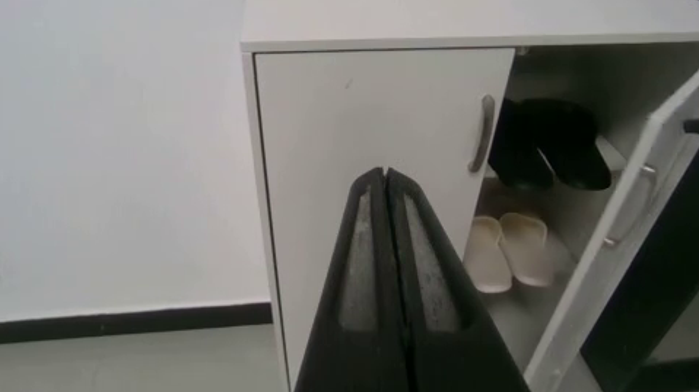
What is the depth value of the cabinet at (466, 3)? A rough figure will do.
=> 44 cm
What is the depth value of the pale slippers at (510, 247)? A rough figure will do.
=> 70 cm
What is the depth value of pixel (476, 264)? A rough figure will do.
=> 66 cm
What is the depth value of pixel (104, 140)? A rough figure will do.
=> 66 cm
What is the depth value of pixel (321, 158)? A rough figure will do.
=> 42 cm
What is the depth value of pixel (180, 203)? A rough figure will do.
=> 74 cm
